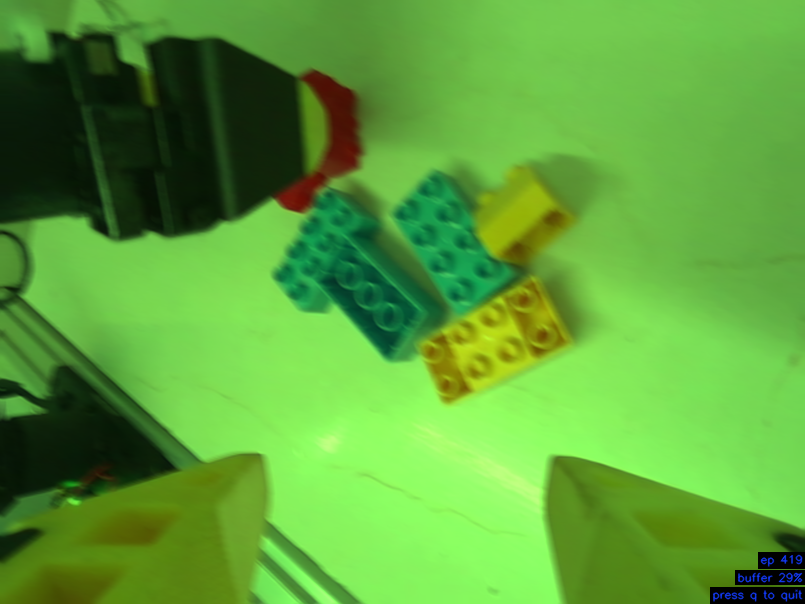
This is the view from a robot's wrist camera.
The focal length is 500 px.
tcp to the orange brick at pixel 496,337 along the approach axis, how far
Approx. 10.9 centimetres

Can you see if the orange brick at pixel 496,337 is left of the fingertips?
No

